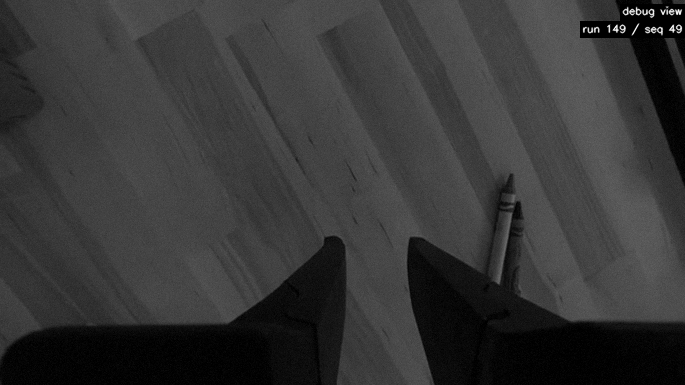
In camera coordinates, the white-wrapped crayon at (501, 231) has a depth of 22.6 cm.
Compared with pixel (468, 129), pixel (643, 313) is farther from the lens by 3.6 cm.
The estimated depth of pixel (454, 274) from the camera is 7.7 cm.
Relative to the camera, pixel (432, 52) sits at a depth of 21.2 cm.
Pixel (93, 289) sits 20.1 cm from the camera.
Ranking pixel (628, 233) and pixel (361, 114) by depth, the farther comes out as pixel (628, 233).
